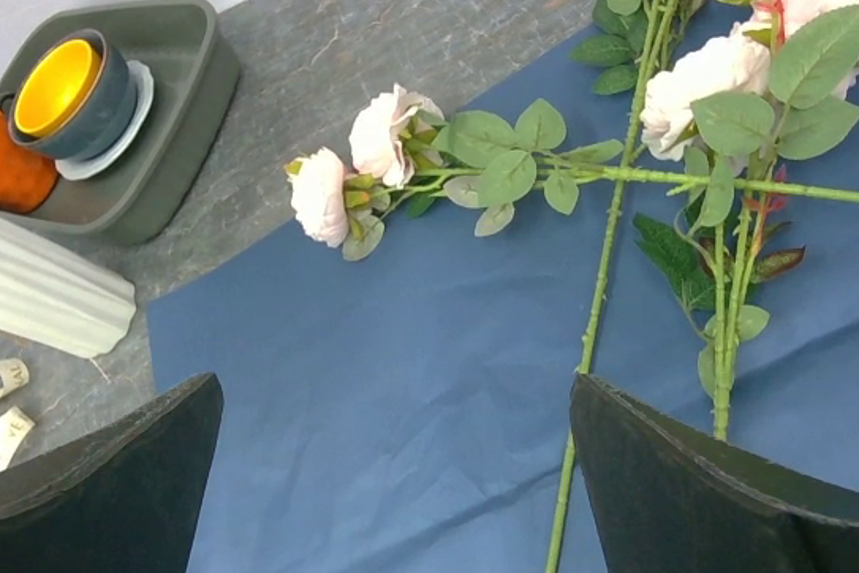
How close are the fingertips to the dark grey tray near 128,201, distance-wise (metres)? From the end effector fingertips to the dark grey tray near 128,201 it is 0.450 m.
